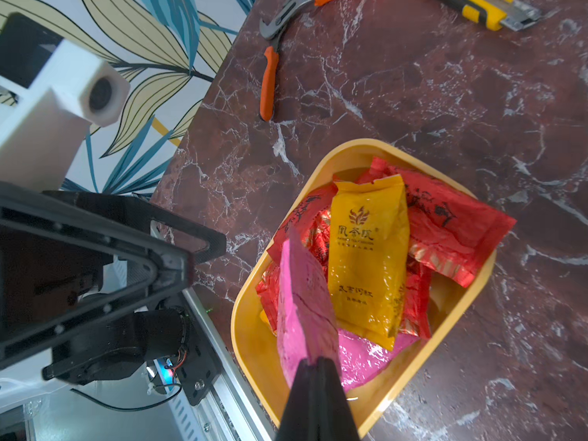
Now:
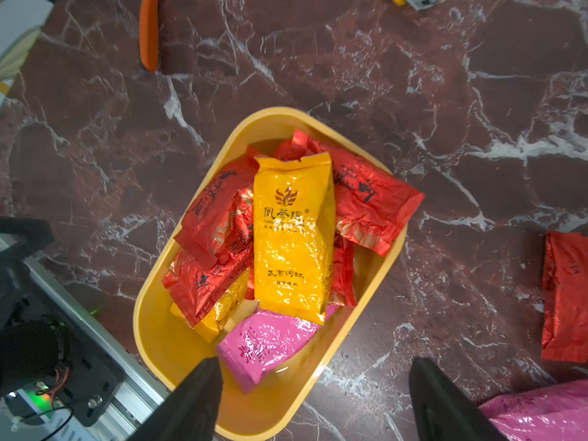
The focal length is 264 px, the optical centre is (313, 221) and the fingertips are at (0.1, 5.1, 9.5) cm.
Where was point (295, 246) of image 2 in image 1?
[365, 264]
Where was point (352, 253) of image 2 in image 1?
[429, 281]
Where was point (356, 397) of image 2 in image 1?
out of view
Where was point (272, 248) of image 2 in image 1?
[344, 264]
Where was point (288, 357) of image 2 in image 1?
[358, 383]
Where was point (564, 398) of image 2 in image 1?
out of view
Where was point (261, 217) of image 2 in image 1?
[335, 234]
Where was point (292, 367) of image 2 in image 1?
[363, 398]
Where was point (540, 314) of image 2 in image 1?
out of view
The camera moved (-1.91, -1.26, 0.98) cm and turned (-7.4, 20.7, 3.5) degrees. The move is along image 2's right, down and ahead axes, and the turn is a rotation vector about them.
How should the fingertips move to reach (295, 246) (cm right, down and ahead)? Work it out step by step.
Same point in image 1: (365, 264)
Lens distortion: small
Without the rotation = (365, 264) rotated by (7.4, -20.7, -3.5) degrees = (270, 229)
Disparity in x = 270 - 295 = -25 px
Pixels from centre = 270 - 313 = -43 px
Depth = (focal length * move right - pixels from centre * move ahead) / disparity = (264 * (-1.91) - (-43) * 0.98) / (-25) = (-504.24 - (-42.14)) / (-25) = -462.1 / (-25) = 18.5 cm
Right of the camera = (x - centre x) * depth / focal length = (295 - 313) * 18.5 / 264 = -1.3 cm
Down from the camera = (y - centre y) * depth / focal length = (246 - 221) * 18.5 / 264 = 1.8 cm
Offset = (right, down, depth) - fingertips = (-1.3, 1.8, 18.5) - (0.1, 5.1, 9.5) = (-1.4, -3.3, 9.0) cm
Is that point where the fingertips would close? no
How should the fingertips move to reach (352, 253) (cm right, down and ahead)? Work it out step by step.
Same point in image 1: (429, 281)
Lens distortion: small
Without the rotation = (429, 281) rotated by (7.4, -20.7, -3.5) degrees = (328, 238)
Disparity in x = 328 - 352 = -24 px
Pixels from centre = 328 - 313 = 15 px
Depth = (focal length * move right - pixels from centre * move ahead) / disparity = (264 * (-1.91) - 15 * 0.98) / (-24) = (-504.24 - 14.7) / (-24) = -518.94 / (-24) = 21.6 cm
Right of the camera = (x - centre x) * depth / focal length = (352 - 313) * 21.6 / 264 = 3.2 cm
Down from the camera = (y - centre y) * depth / focal length = (253 - 221) * 21.6 / 264 = 2.6 cm
Offset = (right, down, depth) - fingertips = (3.2, 2.6, 21.6) - (0.1, 5.1, 9.5) = (3.1, -2.5, 12.1) cm
Is that point where the fingertips would close? no
